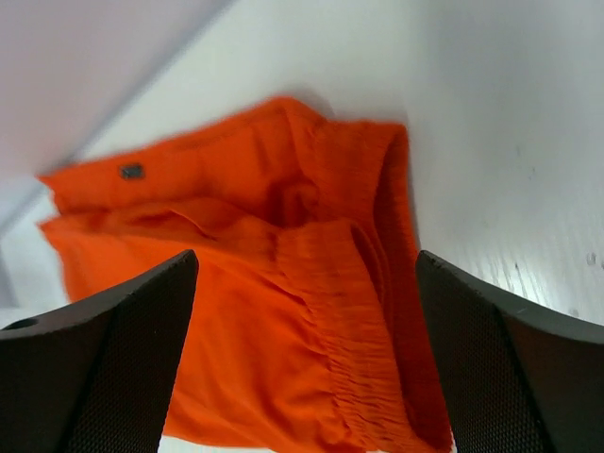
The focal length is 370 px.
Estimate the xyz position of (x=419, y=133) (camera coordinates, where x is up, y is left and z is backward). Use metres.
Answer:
(0.054, -0.064, -0.207)

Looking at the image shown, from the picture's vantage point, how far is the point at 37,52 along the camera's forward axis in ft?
0.80

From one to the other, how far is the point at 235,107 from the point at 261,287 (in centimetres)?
14.0

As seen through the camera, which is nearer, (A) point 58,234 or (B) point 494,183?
(B) point 494,183

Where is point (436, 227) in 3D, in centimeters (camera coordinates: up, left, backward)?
(0.1, -7.3, -20.8)

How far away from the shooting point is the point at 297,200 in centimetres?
26.1

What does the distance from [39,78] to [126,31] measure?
0.259 feet

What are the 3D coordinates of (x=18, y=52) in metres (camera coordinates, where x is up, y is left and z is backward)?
(0.116, 0.188, -0.239)

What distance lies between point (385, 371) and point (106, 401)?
16.8 cm

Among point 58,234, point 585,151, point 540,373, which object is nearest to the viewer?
point 540,373

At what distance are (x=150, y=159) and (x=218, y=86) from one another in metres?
0.11

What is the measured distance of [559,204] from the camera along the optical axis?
172 millimetres

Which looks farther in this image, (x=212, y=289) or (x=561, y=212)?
(x=212, y=289)

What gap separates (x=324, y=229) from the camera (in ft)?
0.73

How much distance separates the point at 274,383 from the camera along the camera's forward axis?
275 mm

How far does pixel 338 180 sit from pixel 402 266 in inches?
2.56

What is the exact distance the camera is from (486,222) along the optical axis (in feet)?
0.63

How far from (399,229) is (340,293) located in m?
0.05

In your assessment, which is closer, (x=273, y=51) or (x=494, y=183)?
(x=494, y=183)

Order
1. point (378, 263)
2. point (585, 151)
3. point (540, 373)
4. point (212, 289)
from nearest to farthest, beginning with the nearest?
point (540, 373)
point (585, 151)
point (378, 263)
point (212, 289)

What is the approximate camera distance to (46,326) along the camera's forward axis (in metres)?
0.07

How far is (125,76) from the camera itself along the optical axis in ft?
0.98

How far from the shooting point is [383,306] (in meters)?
0.22
